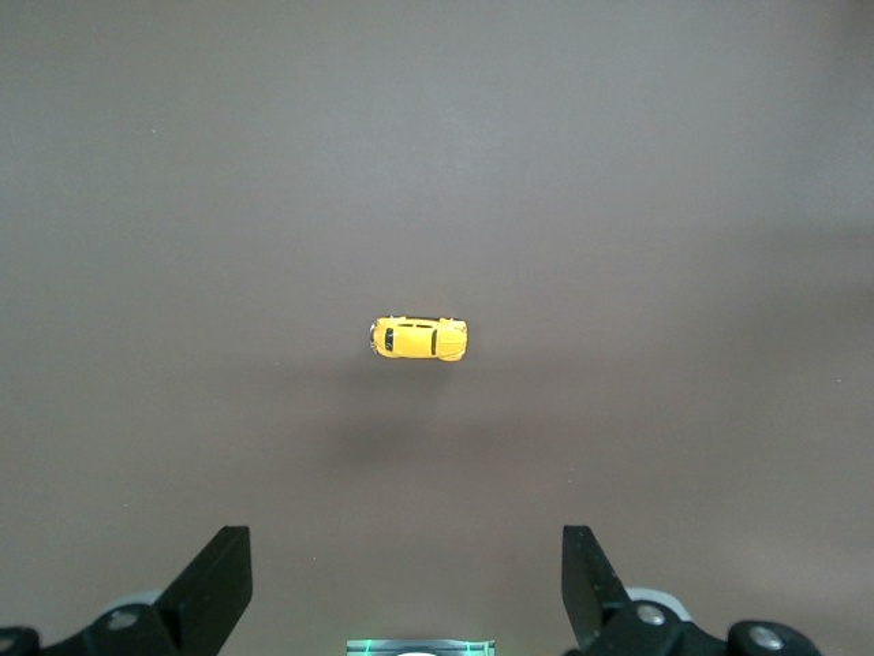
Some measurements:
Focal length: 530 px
How much jaw opening does the yellow car near <396, 335> require? -> 43 mm
how long is the thing, the yellow car near <396, 335> -> 108 mm
What's the distance to the yellow car near <396, 335> from the camera position? -> 585 mm
